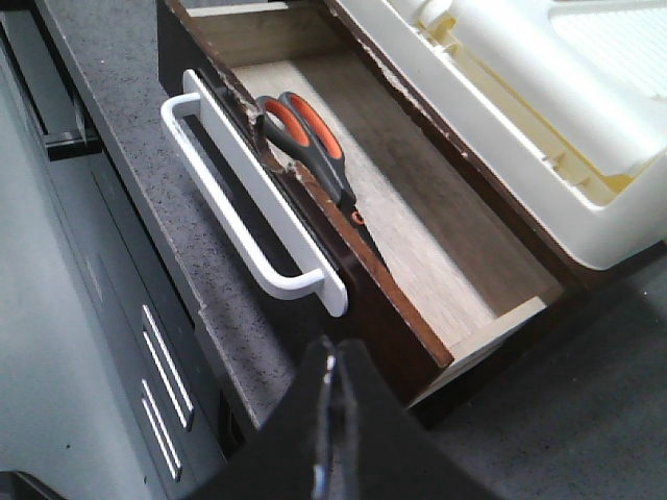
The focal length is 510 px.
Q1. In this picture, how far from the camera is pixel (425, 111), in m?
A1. 0.320

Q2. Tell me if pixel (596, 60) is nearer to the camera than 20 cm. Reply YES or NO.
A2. NO

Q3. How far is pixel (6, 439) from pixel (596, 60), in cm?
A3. 129.1

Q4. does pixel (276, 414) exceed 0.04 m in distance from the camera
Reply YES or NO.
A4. YES

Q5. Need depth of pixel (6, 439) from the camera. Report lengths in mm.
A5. 1098

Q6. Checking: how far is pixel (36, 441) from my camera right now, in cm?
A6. 111.3

